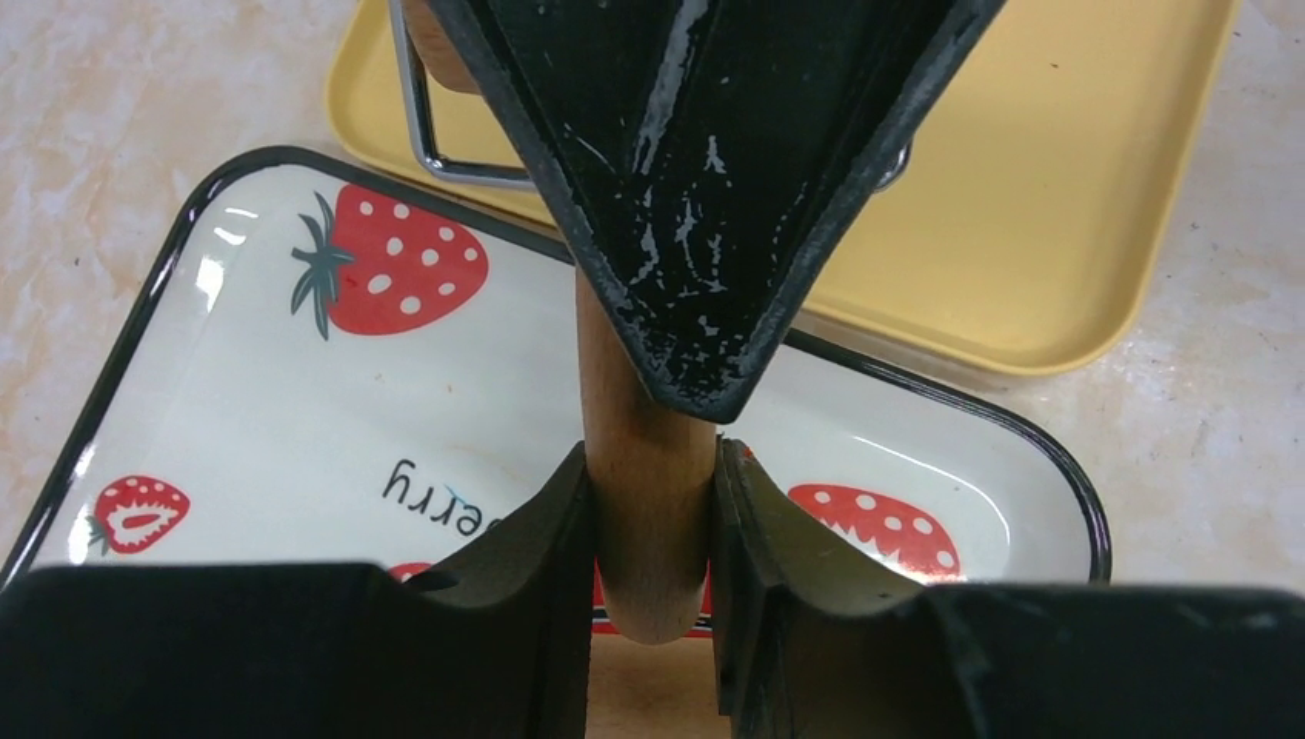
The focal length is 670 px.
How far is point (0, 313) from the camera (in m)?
0.294
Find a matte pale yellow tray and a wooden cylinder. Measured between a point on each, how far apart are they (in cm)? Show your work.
Matte pale yellow tray: at (990, 268), depth ~ 22.3 cm
Wooden cylinder: at (650, 447), depth ~ 10.8 cm
Gap across the image ~ 12.2 cm
Depth gap = 22.3 - 10.8 = 11.5 cm
Total distance = sqrt(gap across the image**2 + depth gap**2) = sqrt(12.2**2 + 11.5**2) = 16.8 cm
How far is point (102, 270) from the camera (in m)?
0.289
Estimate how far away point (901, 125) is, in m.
0.064
